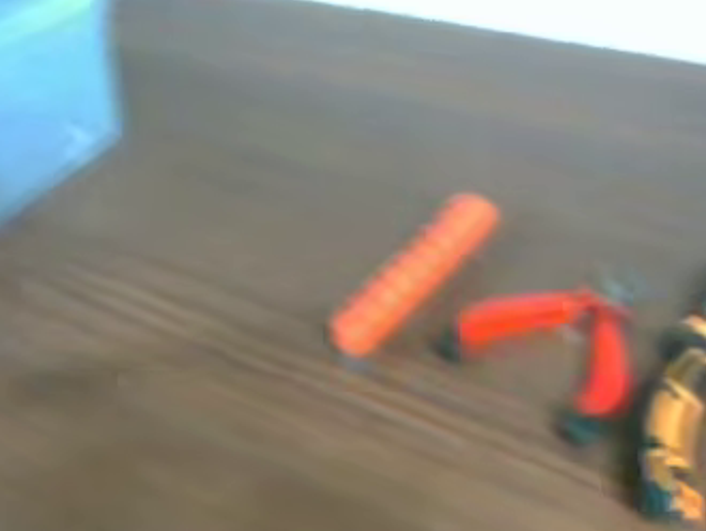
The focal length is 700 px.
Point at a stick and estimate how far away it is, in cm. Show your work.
Position in the image: (413, 275)
Opposite edges: (395, 254), (434, 294)
Size in the image = sqrt((434 - 395)^2 + (294 - 254)^2) = 56 px
True size: about 2.6 cm
Distance = focal length * true size / size in the image = 700 * 2.6 / 56 = 32.5 cm
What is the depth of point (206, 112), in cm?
47.8
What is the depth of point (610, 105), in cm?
47.1
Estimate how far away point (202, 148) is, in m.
0.44
